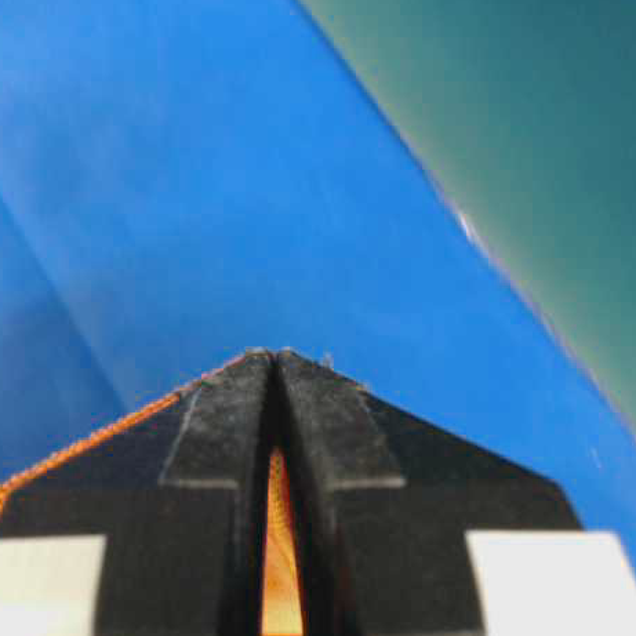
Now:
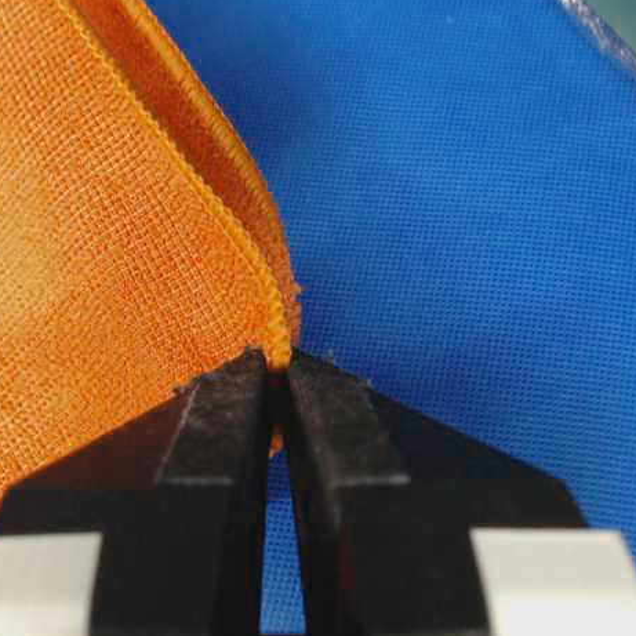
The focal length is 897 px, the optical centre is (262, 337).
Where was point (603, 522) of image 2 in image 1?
hidden
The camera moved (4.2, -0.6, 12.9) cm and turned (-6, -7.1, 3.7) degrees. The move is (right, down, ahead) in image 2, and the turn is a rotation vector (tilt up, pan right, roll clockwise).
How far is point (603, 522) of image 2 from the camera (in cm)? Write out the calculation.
In image 1: hidden, so can't triangulate
Estimated depth ~ 19.1 cm
